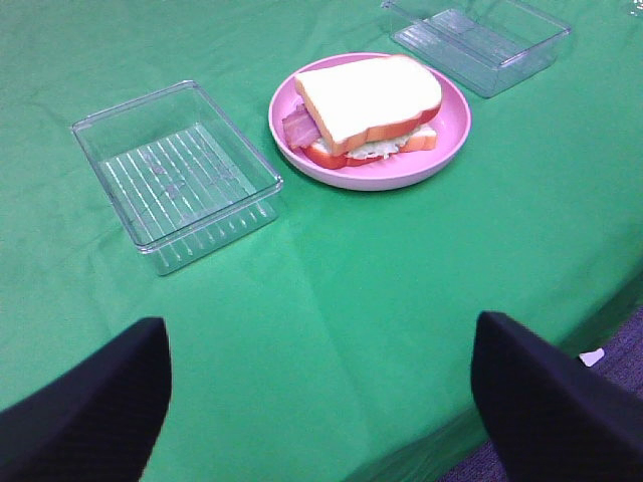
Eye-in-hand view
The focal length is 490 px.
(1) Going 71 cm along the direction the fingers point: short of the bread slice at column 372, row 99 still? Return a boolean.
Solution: False
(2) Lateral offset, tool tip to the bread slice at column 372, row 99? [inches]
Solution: 2.3 right
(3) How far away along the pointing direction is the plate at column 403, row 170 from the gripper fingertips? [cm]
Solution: 38.1
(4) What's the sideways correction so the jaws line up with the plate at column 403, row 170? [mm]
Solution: 90 right
